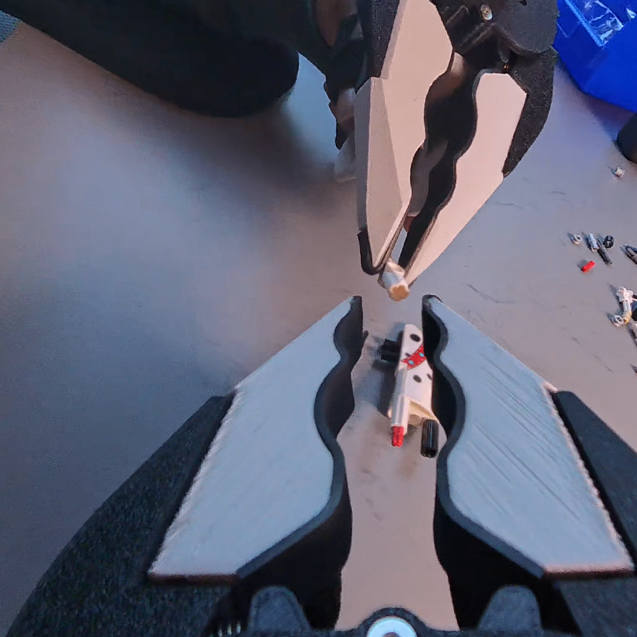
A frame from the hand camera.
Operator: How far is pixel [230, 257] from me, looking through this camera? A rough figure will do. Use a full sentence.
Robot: From the lens, pixel [230, 257] is about 23 centimetres away.
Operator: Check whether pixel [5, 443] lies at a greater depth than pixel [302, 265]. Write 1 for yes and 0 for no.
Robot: 0
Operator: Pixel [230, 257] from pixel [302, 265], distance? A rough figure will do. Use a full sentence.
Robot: From pixel [230, 257] to pixel [302, 265] it is 3 centimetres.
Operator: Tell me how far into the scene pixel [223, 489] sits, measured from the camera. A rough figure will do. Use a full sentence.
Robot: The estimated depth of pixel [223, 489] from the camera is 8 centimetres.
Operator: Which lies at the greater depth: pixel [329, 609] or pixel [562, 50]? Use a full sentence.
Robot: Of pixel [329, 609] and pixel [562, 50], the camera is farther from pixel [562, 50].
